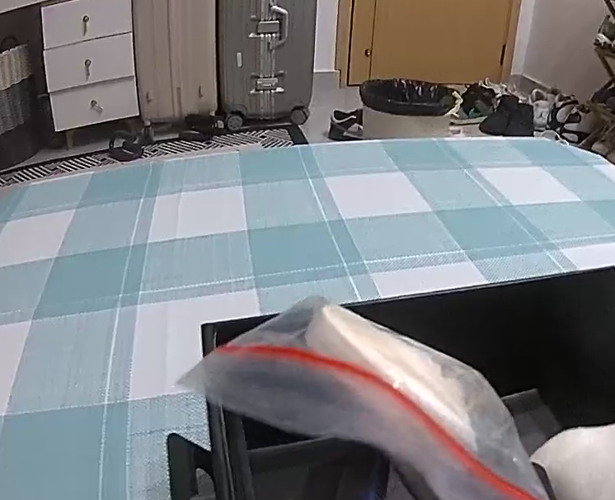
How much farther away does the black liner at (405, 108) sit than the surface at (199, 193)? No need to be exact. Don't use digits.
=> Seven hundred twenty-four millimetres.
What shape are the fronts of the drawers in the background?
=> The drawer fronts are rectangular.
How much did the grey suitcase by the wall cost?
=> Can't tell from the photo.
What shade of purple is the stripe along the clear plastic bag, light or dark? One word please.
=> Red
